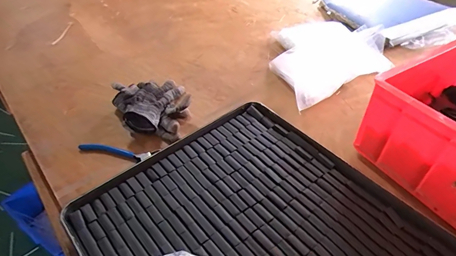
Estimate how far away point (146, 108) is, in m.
0.610
